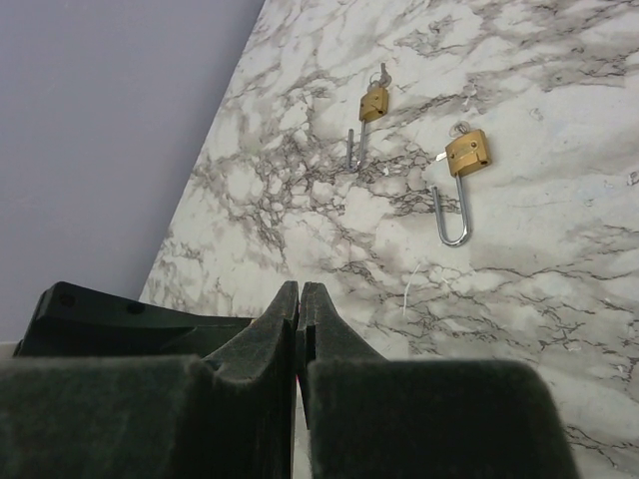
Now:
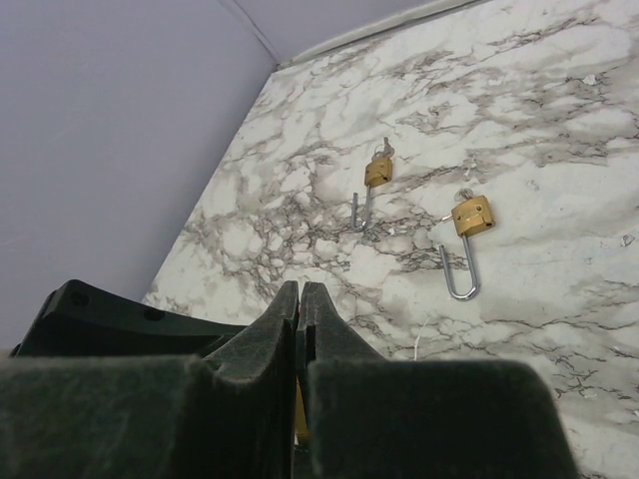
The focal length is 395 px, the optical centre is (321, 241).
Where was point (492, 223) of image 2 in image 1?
[488, 160]
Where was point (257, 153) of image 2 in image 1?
[256, 87]
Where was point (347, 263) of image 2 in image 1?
[342, 207]
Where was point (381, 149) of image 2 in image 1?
[378, 77]
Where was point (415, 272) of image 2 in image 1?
[408, 216]
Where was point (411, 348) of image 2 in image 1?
[401, 296]
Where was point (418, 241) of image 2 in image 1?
[412, 182]
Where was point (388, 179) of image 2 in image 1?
[384, 112]
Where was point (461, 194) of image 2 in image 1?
[457, 128]
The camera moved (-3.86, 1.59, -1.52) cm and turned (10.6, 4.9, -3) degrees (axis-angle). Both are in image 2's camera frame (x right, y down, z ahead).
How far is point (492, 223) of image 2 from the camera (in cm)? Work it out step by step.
In image 1: (488, 160)
Lens distortion: small
With the camera's turn undone = (488, 160) rotated by (-10.6, -4.9, 3) degrees = (449, 243)
Parallax in x = 449 − 492 = -43 px
Pixels from centre = 449 − 321 = 128 px
Depth = (focal length × move right − pixels from centre × move ahead) / parallax = (395 × (-3.86) − 128 × (-1.52)) / (-43) = (-1524.7 − (-194.56)) / (-43) = -1330.14 / (-43) = 30.9 cm
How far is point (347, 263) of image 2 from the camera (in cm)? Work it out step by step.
In image 1: (342, 207)
Lens distortion: small
With the camera's turn undone = (342, 207) rotated by (-10.6, -4.9, 3) degrees = (308, 281)
Parallax in x = 308 − 347 = -39 px
Pixels from centre = 308 − 321 = -13 px
Depth = (focal length × move right − pixels from centre × move ahead) / parallax = (395 × (-3.86) − (-13) × (-1.52)) / (-39) = (-1524.7 − 19.76) / (-39) = -1544.46 / (-39) = 39.6 cm
